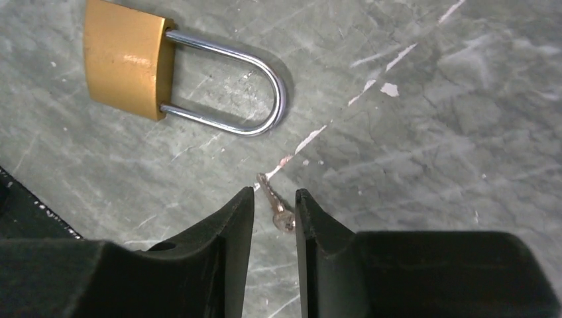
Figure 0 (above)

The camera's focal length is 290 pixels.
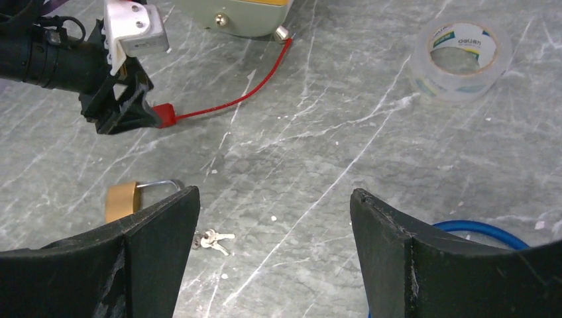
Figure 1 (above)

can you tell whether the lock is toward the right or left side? Left
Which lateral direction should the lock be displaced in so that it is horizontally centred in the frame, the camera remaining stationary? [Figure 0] Right
